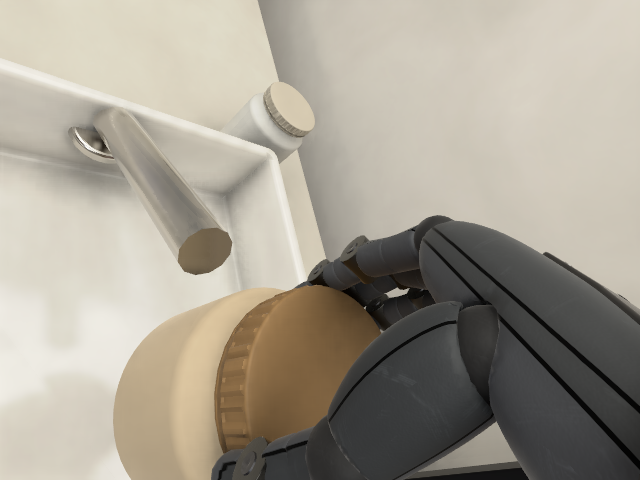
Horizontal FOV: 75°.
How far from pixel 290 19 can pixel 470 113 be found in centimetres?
50.3

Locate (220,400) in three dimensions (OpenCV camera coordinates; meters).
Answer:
(-0.032, 0.051, 0.133)

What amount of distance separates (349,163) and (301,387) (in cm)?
62.4

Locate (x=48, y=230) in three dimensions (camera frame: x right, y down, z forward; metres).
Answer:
(-0.214, -0.007, 0.330)

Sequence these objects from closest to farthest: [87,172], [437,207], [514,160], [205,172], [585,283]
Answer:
[585,283], [87,172], [205,172], [514,160], [437,207]

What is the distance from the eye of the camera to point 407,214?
639mm

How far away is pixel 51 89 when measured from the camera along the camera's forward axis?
0.291 meters

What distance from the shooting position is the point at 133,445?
158mm

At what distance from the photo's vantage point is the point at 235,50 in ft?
2.191

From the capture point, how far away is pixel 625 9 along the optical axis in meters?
0.470

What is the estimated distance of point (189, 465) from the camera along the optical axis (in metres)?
0.135

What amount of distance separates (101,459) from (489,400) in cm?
30.6

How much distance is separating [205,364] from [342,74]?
0.718 meters

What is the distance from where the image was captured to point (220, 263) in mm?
229

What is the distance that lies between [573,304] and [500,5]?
2.087ft

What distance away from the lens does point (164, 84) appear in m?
0.523

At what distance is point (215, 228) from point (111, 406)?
18.8 cm

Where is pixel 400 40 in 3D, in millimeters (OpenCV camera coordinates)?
(131, -325, 683)

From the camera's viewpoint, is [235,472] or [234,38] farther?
[234,38]

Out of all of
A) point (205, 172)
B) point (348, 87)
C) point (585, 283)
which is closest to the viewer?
point (585, 283)

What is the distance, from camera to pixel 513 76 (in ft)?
1.802

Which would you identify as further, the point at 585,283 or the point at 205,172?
the point at 205,172

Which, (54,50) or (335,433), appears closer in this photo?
(335,433)
